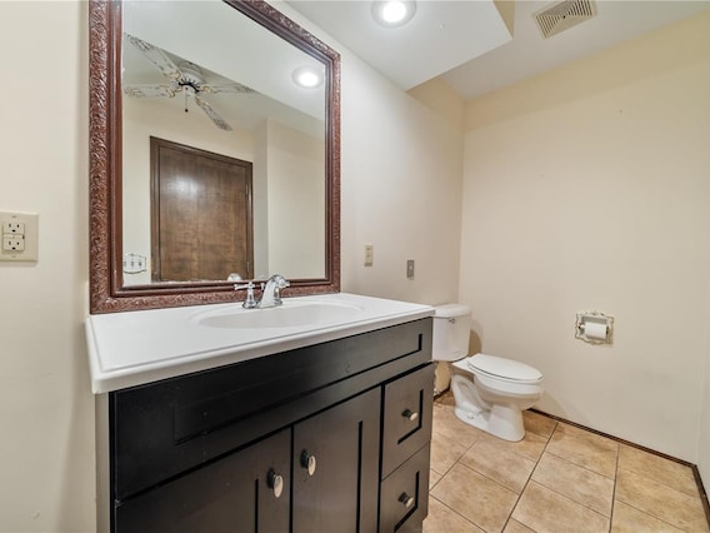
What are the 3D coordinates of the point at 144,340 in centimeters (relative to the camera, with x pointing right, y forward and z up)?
(-41, 56, -14)

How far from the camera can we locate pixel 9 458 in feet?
2.18

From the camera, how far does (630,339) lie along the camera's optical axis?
1597 mm

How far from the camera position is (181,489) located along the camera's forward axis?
19.3 inches

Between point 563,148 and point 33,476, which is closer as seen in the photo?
point 33,476

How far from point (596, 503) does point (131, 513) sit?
1.70 meters

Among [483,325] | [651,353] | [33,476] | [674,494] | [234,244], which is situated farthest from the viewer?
[483,325]

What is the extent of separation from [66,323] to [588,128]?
2.54 meters

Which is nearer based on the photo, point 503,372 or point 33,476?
point 33,476

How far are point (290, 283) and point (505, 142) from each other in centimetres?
185

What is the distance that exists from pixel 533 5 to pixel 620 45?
2.33ft

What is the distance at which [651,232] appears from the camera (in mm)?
1535

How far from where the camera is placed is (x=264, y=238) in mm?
1146

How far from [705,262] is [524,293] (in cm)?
82

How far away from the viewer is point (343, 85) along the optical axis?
4.40 ft

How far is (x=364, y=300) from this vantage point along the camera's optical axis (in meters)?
1.16

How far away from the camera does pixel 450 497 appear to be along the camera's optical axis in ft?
4.15

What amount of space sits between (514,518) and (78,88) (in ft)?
6.70

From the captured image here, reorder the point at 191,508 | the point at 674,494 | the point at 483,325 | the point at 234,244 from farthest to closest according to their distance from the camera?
the point at 483,325, the point at 674,494, the point at 234,244, the point at 191,508

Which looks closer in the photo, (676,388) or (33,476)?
(33,476)

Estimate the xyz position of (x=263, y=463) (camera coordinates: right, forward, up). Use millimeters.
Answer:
(-190, 592, -407)

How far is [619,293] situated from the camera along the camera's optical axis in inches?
64.0

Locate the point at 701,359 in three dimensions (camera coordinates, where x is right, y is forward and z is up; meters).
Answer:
(1.72, 1.41, -0.46)
